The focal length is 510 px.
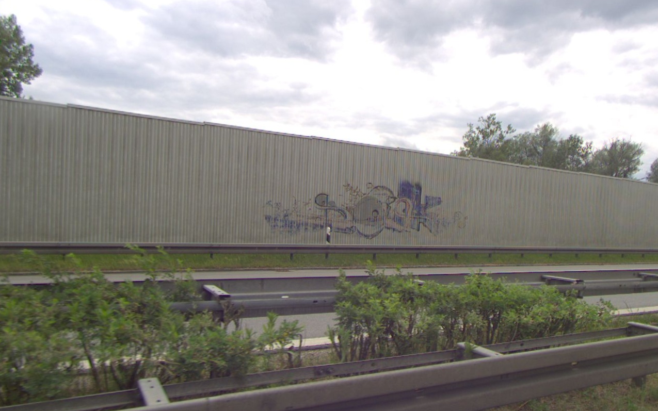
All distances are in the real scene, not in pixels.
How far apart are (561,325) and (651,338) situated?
669mm

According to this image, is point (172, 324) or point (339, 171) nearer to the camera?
point (172, 324)

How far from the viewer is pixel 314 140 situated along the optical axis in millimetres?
19122

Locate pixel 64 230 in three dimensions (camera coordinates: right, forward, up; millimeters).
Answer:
(-7745, 15024, -720)

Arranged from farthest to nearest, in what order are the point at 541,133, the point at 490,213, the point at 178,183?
the point at 541,133
the point at 490,213
the point at 178,183

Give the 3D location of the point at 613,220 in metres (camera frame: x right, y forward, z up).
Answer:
(16.35, 28.87, -0.87)

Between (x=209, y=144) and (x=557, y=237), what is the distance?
1865 centimetres

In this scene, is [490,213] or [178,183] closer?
[178,183]

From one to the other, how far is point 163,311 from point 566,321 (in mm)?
3260

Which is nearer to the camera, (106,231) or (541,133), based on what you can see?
(106,231)

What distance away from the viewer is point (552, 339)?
3.91 meters

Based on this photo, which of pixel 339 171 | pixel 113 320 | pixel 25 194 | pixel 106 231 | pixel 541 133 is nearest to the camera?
pixel 113 320

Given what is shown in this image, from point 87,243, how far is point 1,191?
303cm

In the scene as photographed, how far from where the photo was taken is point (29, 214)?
575 inches

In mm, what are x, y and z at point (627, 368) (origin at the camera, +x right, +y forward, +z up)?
(2153, 3560, -1126)

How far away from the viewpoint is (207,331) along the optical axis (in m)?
2.57

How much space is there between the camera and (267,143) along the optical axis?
59.7 ft

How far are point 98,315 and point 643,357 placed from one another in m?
3.81

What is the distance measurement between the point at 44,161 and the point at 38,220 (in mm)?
1625

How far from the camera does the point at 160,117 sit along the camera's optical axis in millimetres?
16366

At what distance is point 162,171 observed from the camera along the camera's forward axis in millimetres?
16404

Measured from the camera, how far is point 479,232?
2340cm

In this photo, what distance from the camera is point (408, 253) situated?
63.8 feet
